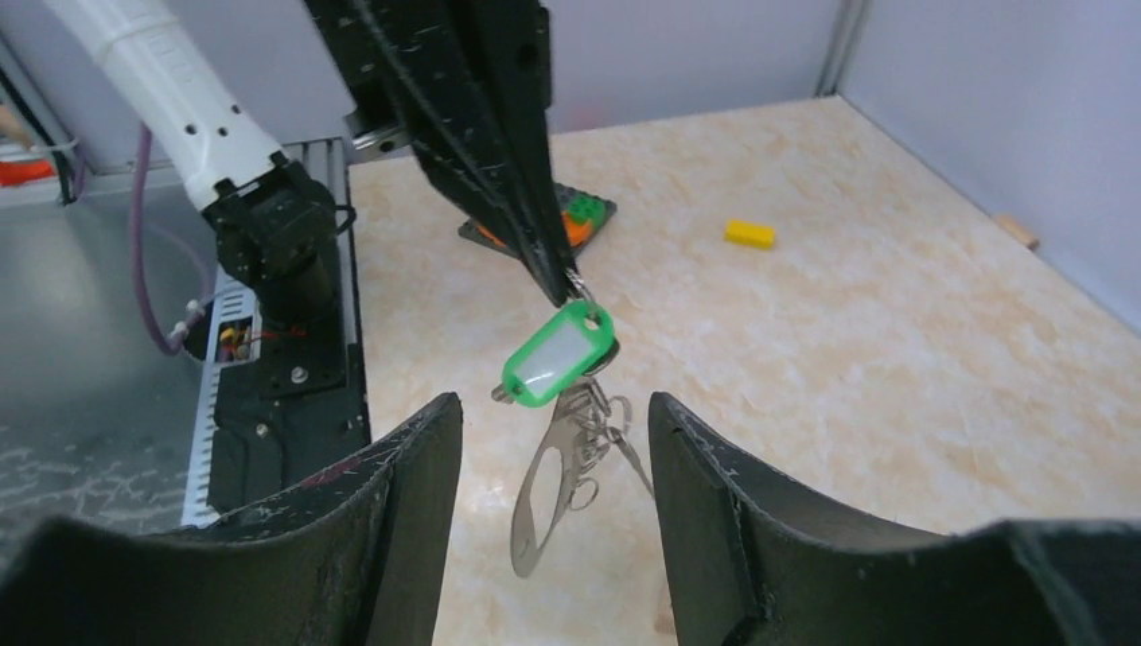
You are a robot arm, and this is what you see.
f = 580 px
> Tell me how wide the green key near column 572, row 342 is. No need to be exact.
1 inch.
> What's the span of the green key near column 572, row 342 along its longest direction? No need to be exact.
2 inches.
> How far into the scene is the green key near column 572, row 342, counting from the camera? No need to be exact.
8 inches.
